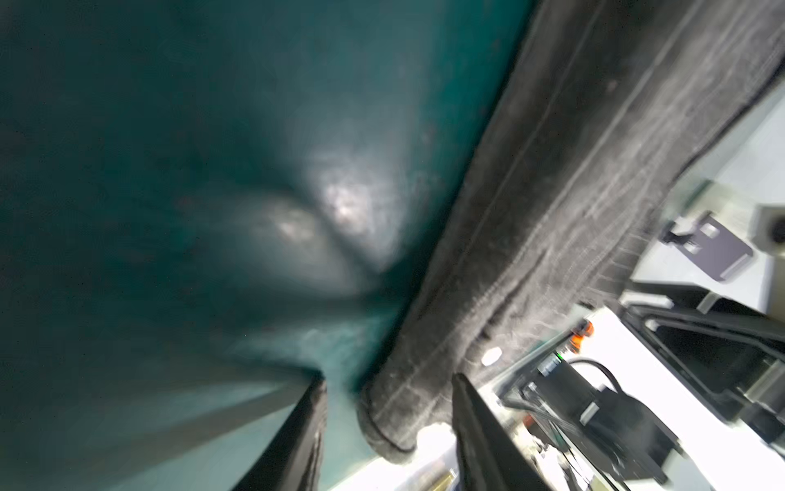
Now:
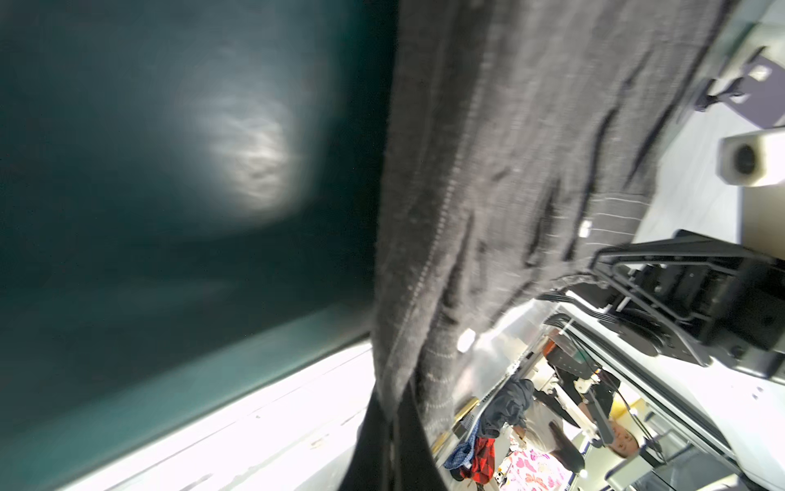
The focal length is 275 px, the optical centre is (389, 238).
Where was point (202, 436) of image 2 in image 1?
out of view
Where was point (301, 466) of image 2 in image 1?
out of view
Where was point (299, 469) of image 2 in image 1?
out of view
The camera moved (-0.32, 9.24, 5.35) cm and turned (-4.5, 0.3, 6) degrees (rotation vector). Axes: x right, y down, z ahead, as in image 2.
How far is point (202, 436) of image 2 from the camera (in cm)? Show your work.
Same point in image 1: out of view, so can't triangulate
Depth ≈ 10.1 cm
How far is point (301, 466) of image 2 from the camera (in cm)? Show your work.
Same point in image 1: out of view, so can't triangulate
Depth ≈ 17.5 cm
